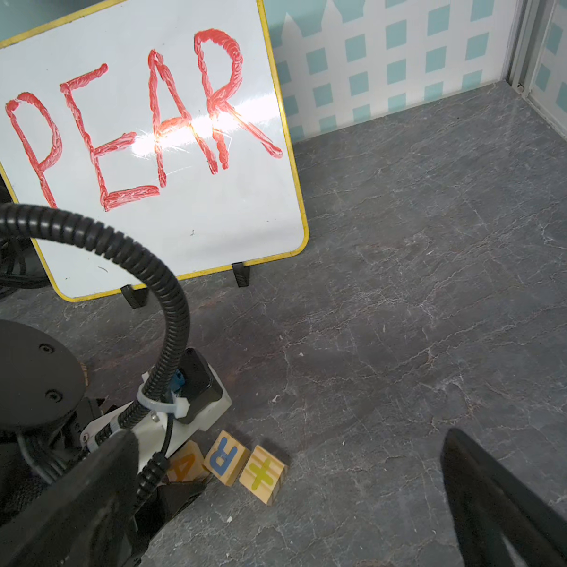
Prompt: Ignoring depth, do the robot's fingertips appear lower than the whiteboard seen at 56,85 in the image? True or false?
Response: true

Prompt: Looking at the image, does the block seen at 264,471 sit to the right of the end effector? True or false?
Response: false

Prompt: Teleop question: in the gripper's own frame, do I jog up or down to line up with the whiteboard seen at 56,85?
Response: up

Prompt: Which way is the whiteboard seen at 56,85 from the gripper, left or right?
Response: left

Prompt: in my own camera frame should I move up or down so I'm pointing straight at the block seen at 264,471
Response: down

